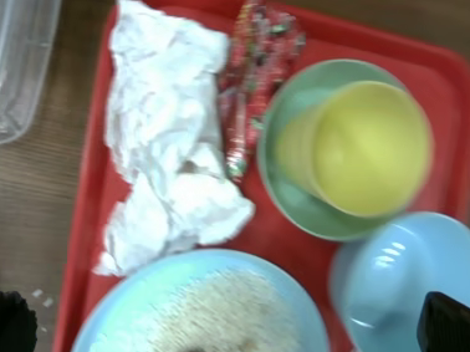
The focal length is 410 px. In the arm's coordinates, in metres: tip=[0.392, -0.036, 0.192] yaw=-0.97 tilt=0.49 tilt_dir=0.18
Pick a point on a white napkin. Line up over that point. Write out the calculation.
White napkin: at (185, 208)
Going straight down, the gripper lands at: (167, 217)
Offset right in the image ≈ 0.012 m
Offset up in the image ≈ 0.007 m
Image right, in the arm's axes = (cos(yaw), sin(yaw)) = (cos(-0.97), sin(-0.97)) = (0.565, -0.825)
Image up, in the arm's axes = (-sin(yaw), cos(yaw)) = (0.825, 0.565)
Move = offset right × image right + offset up × image up = 0.012 × (0.565, -0.825) + 0.007 × (0.825, 0.565) = (0.013, -0.006) m
Target = tip + move = (0.392, -0.036) + (0.013, -0.006) = (0.405, -0.042) m
Distance to move = √(0.013² + (-0.006)²) = 0.014 m
Lined up already (within 0.02 m)? 0.014 < 0.02, so yes
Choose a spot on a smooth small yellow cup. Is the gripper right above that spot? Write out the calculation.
Smooth small yellow cup: at (354, 146)
Going straight down, the gripper lands at: (167, 217)
Offset right in the image ≈ 0.108 m
Offset up in the image ≈ 0.047 m
Image right, in the arm's axes = (cos(yaw), sin(yaw)) = (cos(-0.97), sin(-0.97)) = (0.565, -0.825)
Image up, in the arm's axes = (-sin(yaw), cos(yaw)) = (0.825, 0.565)
Move = offset right × image right + offset up × image up = 0.108 × (0.565, -0.825) + 0.047 × (0.825, 0.565) = (0.100, -0.063) m
Target = tip + move = (0.392, -0.036) + (0.100, -0.063) = (0.492, -0.099) m
Distance to move = √(0.100² + (-0.063)²) = 0.118 m
Lined up (within 0.02 m)? 0.118 ≥ 0.02, so no
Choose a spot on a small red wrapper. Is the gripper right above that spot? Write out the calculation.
Small red wrapper: at (269, 40)
Going straight down, the gripper lands at: (167, 217)
Offset right in the image ≈ 0.071 m
Offset up in the image ≈ 0.125 m
Image right, in the arm's axes = (cos(yaw), sin(yaw)) = (cos(-0.97), sin(-0.97)) = (0.565, -0.825)
Image up, in the arm's axes = (-sin(yaw), cos(yaw)) = (0.825, 0.565)
Move = offset right × image right + offset up × image up = 0.071 × (0.565, -0.825) + 0.125 × (0.825, 0.565) = (0.143, 0.012) m
Target = tip + move = (0.392, -0.036) + (0.143, 0.012) = (0.535, -0.024) m
Distance to move = √(0.143² + 0.012²) = 0.144 m
Lined up (within 0.02 m)? 0.144 ≥ 0.02, so no
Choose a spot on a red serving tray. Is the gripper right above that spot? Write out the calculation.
Red serving tray: at (438, 76)
Going straight down, the gripper lands at: (167, 217)
Offset right in the image ≈ 0.223 m
Offset up in the image ≈ 0.111 m
Image right, in the arm's axes = (cos(yaw), sin(yaw)) = (cos(-0.97), sin(-0.97)) = (0.565, -0.825)
Image up, in the arm's axes = (-sin(yaw), cos(yaw)) = (0.825, 0.565)
Move = offset right × image right + offset up × image up = 0.223 × (0.565, -0.825) + 0.111 × (0.825, 0.565) = (0.218, -0.121) m
Target = tip + move = (0.392, -0.036) + (0.218, -0.121) = (0.610, -0.157) m
Distance to move = √(0.218² + (-0.121)²) = 0.249 m
Lined up (within 0.02 m)? 0.249 ≥ 0.02, so no
